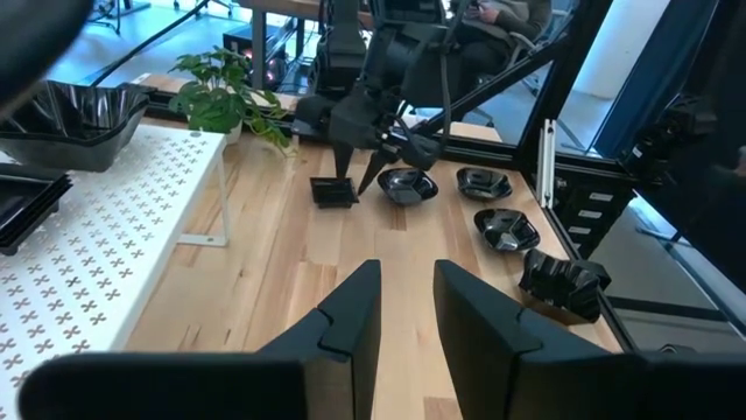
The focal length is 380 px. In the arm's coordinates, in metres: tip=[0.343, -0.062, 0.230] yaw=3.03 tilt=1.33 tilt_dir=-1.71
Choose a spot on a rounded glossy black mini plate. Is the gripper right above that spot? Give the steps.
Rounded glossy black mini plate: pixel (408, 186)
Spot straight below the gripper: below the image
Gap right in the image ≈ 0.061 m
Gap up in the image ≈ 0.397 m
Image right, in the arm's axes = (cos(yaw), sin(yaw)) = (cos(3.03), sin(3.03)) = (-0.994, 0.111)
Image up, in the arm's axes = (-sin(yaw), cos(yaw)) = (-0.111, -0.994)
Move = gap right · image right + gap up · image up = 0.061 · (-0.994, 0.111) + 0.397 · (-0.111, -0.994) = (-0.105, -0.388) m
Target = tip + move = (0.343, -0.062) + (-0.105, -0.388) = (0.238, -0.450) m
Length of the move = √((-0.105)² + (-0.388)²) = 0.402 m
Lined up (within 0.02 m)? 0.402 ≥ 0.02, so no
